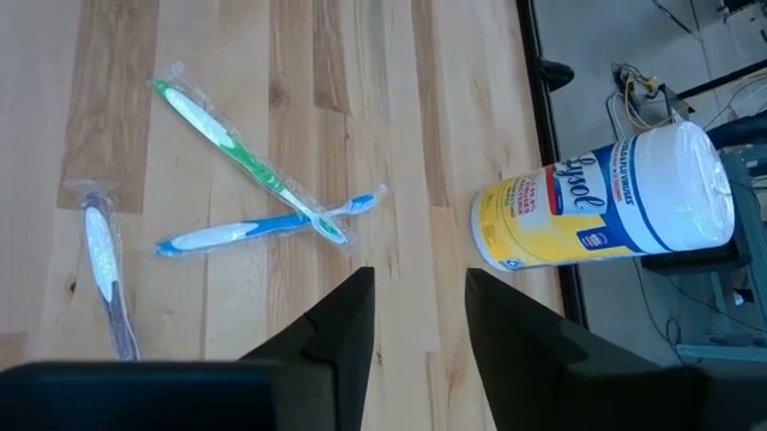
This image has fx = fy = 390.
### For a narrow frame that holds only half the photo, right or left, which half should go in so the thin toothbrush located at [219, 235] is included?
left

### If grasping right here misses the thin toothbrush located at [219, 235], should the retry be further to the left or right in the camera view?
left

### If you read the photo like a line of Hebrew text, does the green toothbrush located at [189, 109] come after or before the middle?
after

